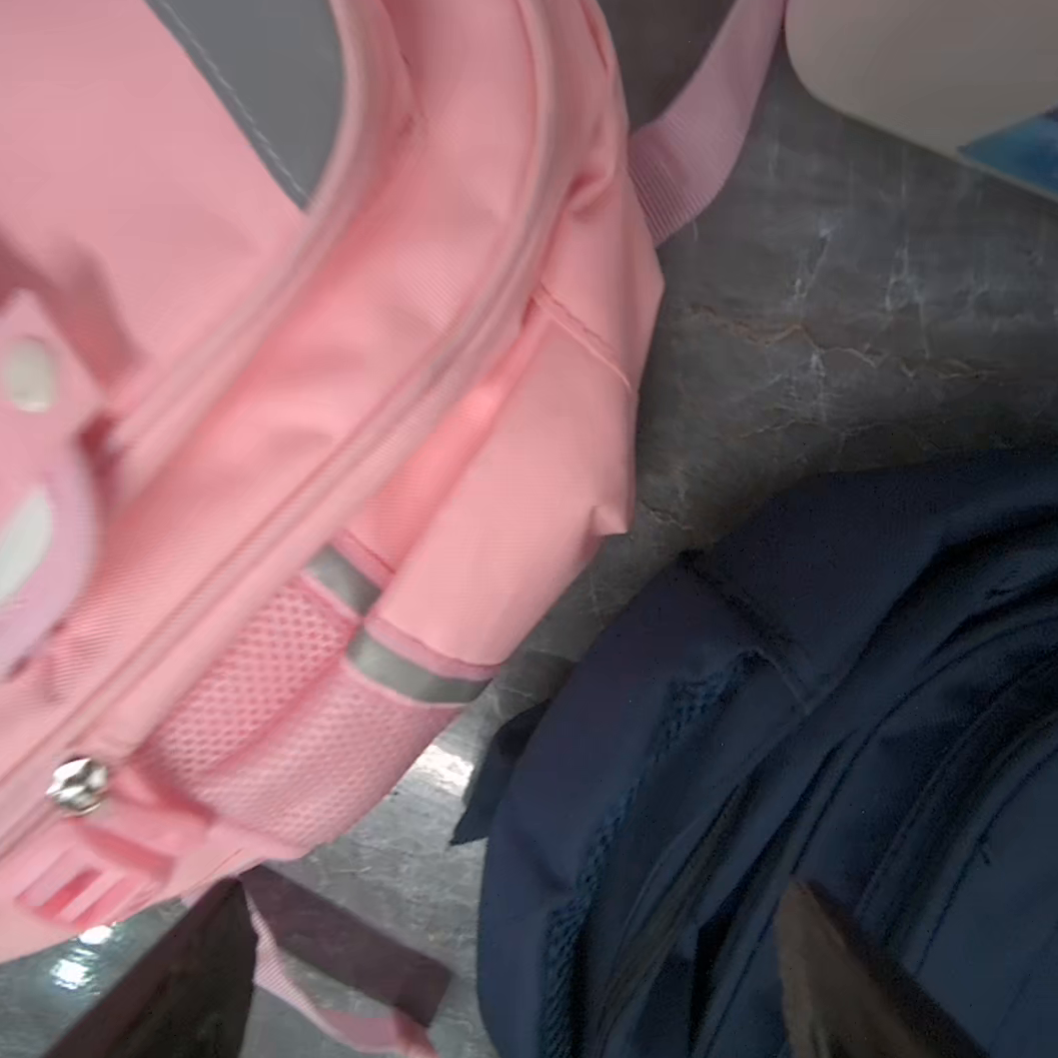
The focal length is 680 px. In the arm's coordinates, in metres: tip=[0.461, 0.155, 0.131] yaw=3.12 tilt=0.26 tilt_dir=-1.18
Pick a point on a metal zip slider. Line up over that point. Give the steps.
Metal zip slider: at (78, 784)
Spot straight below the gripper: (543, 628)
Offset right in the picture ≈ -0.101 m
Offset up in the picture ≈ -0.013 m
Picture right, in the arm's axes = (cos(yaw), sin(yaw)) = (cos(3.12), sin(3.12)) = (-1.000, 0.022)
Picture up, in the arm's axes = (-sin(yaw), cos(yaw)) = (-0.022, -1.000)
Move = offset right × picture right + offset up × picture up = -0.101 × (-1.000, 0.022) + (-0.013) × (-0.022, -1.000) = (0.101, 0.011) m
Goal = tip + move = (0.461, 0.155) + (0.101, 0.011) = (0.562, 0.166) m
Distance to move = √(0.101² + 0.011²) = 0.102 m
Lined up to begin with (within 0.02 m)? 0.102 ≥ 0.02, so no
